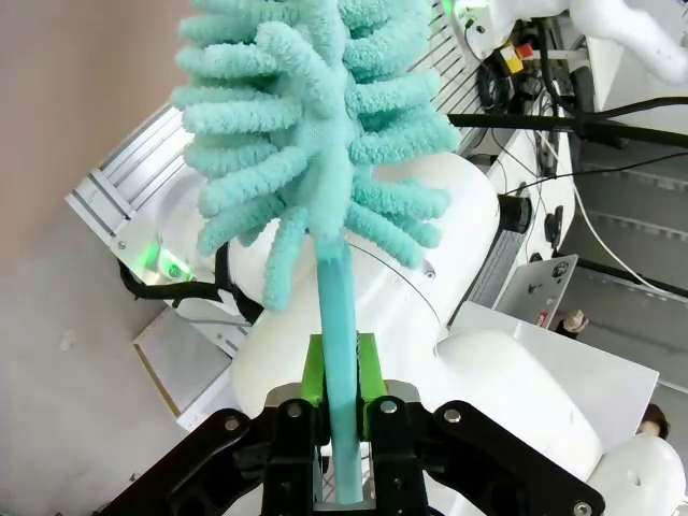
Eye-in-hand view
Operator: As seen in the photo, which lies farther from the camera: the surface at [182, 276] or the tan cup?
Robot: not visible
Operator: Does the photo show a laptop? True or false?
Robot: true
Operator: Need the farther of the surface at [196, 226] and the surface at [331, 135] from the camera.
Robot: surface at [196, 226]
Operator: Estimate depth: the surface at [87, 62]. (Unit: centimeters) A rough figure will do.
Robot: 26
